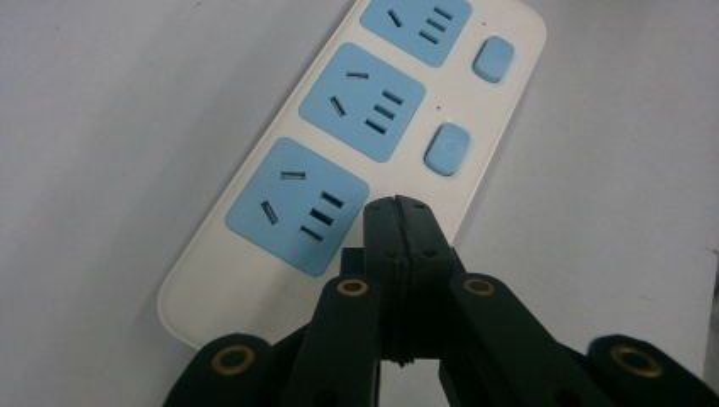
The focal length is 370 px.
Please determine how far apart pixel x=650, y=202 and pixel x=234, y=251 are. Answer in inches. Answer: 7.1
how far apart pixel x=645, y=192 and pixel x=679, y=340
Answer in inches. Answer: 2.6
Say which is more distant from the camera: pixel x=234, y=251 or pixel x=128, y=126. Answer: pixel x=128, y=126
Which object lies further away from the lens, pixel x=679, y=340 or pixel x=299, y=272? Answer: pixel x=679, y=340
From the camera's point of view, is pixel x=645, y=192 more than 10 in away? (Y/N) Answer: N
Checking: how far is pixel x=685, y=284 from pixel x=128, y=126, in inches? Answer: 9.6
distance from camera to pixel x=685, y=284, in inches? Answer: 6.4
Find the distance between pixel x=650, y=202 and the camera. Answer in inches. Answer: 6.6
